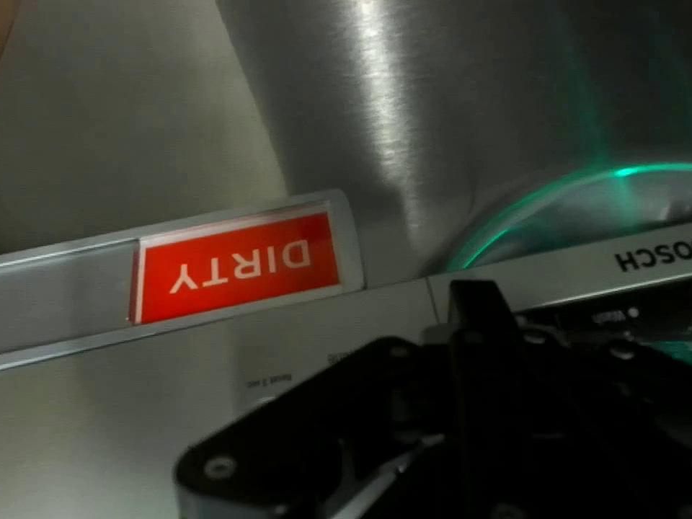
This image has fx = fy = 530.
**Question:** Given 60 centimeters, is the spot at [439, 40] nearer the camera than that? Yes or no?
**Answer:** Yes

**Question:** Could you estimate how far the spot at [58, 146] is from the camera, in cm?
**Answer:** 26.8

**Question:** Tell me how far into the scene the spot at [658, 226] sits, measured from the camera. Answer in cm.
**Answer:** 20.0

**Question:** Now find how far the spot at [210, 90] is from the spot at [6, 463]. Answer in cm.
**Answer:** 19.1

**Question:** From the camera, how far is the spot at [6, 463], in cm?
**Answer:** 17.7

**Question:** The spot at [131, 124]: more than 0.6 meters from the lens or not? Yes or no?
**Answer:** No

